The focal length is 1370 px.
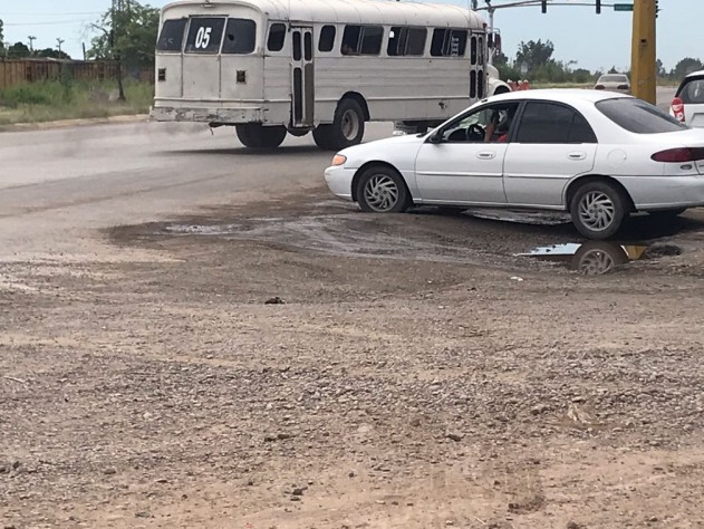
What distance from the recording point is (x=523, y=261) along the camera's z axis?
12.1m

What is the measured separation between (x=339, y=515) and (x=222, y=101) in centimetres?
2022

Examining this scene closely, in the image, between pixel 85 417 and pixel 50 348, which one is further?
pixel 50 348

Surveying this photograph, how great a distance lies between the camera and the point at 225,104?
24.8 metres

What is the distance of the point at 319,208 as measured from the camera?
52.2 ft

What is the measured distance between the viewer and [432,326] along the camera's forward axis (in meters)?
8.45

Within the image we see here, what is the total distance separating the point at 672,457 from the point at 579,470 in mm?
432

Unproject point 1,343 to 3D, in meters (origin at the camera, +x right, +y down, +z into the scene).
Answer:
(-2.02, 0.45, 7.91)

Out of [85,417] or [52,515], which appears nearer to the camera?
[52,515]

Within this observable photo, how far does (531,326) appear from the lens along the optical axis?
837cm

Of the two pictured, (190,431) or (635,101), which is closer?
(190,431)

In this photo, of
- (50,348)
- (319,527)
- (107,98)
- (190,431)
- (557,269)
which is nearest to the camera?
(319,527)

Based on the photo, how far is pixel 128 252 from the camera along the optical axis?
1196cm

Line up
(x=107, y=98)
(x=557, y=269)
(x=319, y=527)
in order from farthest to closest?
1. (x=107, y=98)
2. (x=557, y=269)
3. (x=319, y=527)

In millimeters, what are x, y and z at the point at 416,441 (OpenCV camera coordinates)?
(281, 768, 5944)

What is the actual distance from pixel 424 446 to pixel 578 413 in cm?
87

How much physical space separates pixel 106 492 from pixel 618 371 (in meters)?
2.90

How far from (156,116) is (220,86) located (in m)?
1.64

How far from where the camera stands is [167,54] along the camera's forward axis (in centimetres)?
2542

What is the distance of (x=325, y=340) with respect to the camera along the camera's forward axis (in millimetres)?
7946

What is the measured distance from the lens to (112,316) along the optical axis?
8.75 meters

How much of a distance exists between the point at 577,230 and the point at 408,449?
8247mm

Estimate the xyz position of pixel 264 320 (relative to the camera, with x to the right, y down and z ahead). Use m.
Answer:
(-0.55, 0.35, 8.63)
